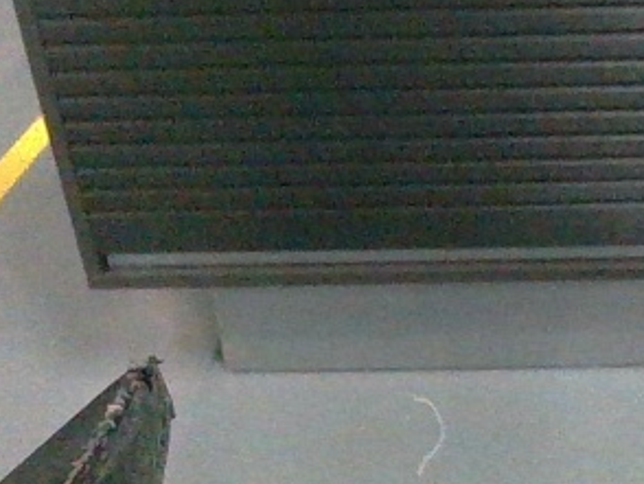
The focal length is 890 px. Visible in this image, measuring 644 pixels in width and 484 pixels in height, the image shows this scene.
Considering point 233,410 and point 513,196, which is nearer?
point 513,196

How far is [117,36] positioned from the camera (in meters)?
0.711

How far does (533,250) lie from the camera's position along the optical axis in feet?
2.509

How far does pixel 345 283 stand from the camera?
0.816 metres

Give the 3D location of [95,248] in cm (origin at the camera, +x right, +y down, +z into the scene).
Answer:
(-20.2, 0.5, 83.4)

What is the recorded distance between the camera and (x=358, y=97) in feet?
2.319

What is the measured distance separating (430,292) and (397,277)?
79mm

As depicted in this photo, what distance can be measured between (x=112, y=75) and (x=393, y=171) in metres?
0.238

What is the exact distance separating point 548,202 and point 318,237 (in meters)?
0.202

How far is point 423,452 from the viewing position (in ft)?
2.810

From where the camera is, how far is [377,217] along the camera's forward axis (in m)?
0.765

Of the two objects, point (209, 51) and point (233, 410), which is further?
point (233, 410)

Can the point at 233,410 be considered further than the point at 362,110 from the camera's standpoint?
Yes

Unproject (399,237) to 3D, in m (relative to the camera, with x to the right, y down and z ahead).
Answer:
(0.069, -0.004, 0.771)

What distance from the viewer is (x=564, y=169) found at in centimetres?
71.7

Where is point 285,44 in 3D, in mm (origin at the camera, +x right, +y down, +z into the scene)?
(-27, -154, 692)

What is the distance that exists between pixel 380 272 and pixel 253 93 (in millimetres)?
201

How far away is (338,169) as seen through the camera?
0.745 metres

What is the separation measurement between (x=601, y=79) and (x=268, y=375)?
0.492 metres

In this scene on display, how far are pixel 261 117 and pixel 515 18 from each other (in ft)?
0.722

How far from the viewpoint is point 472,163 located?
0.724 metres
